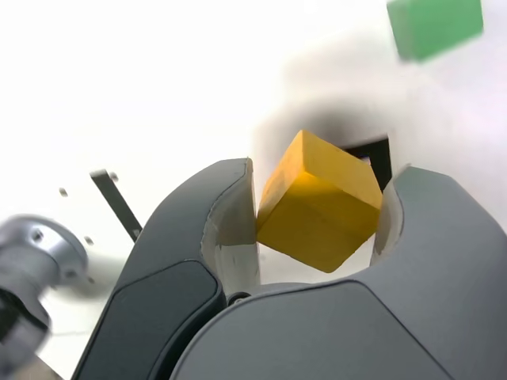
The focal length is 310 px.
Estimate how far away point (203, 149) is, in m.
0.291
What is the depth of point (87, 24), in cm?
24.1
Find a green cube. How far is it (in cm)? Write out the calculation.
Pixel: (434, 24)
Opposite edges: (392, 30), (482, 30)
Size in the image = 482 - 392 = 90 px
True size ≈ 5.8 cm
Depth = focal length × true size / size in the image = 310 × 5.8 / 90 = 20.0 cm
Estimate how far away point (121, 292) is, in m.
0.070
